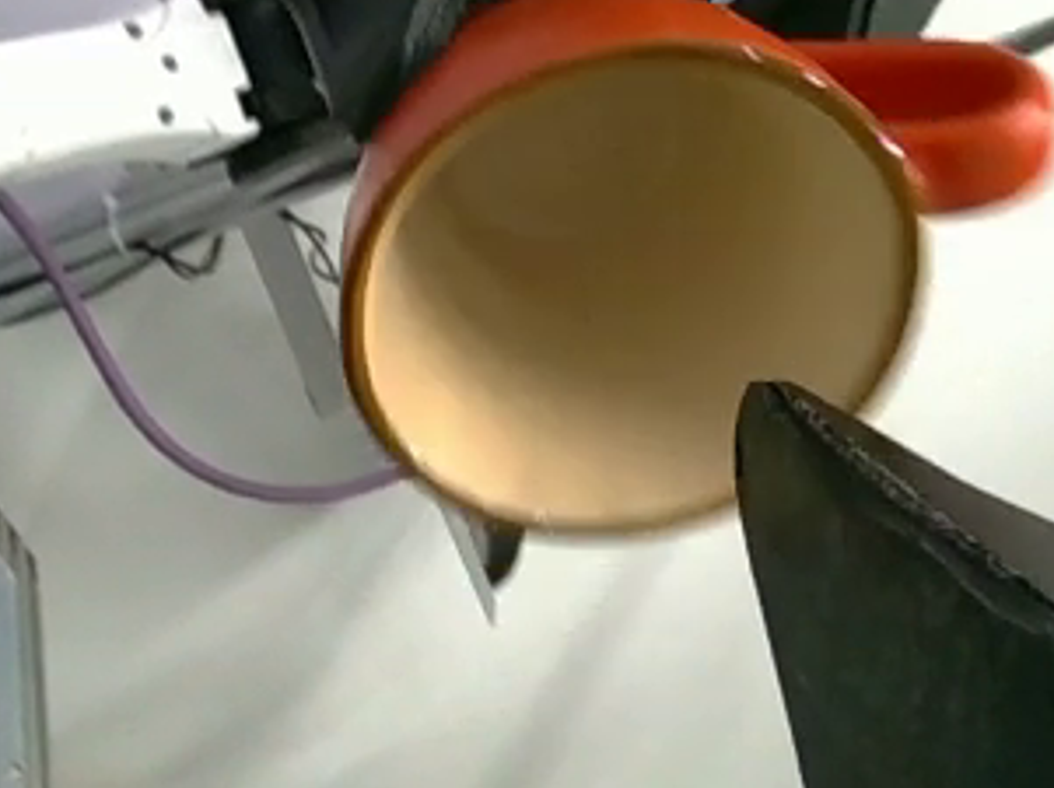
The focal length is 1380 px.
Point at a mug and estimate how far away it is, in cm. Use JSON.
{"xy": [635, 208], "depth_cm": 16.5}
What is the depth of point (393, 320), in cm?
15.5
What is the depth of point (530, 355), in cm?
16.9
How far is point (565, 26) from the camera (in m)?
0.141
